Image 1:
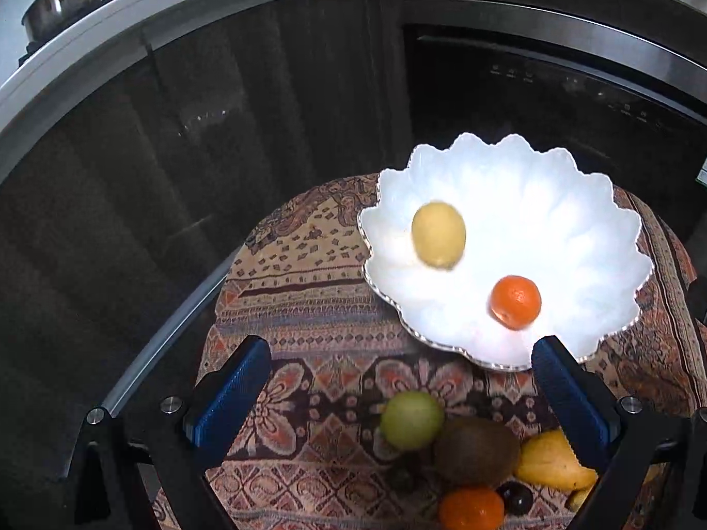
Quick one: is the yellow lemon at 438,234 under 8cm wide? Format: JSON {"value": true}
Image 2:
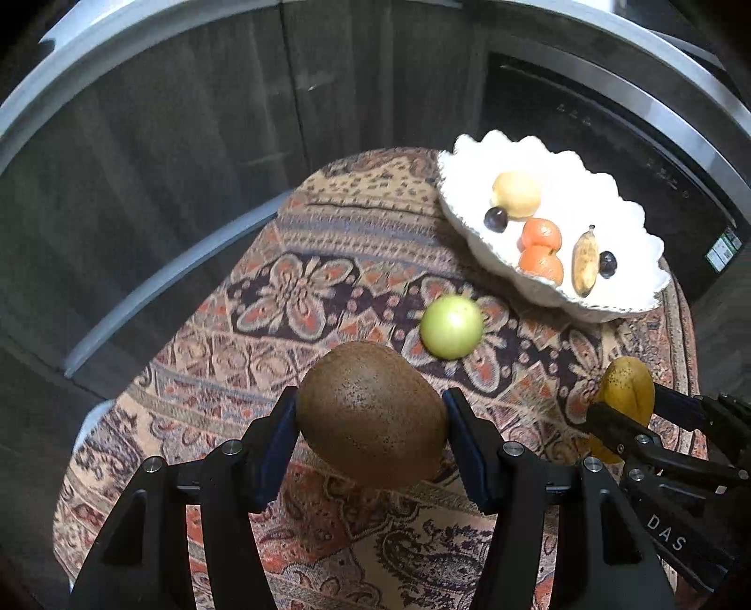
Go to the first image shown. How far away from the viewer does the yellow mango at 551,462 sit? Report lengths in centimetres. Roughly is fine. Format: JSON {"value_cm": 17}
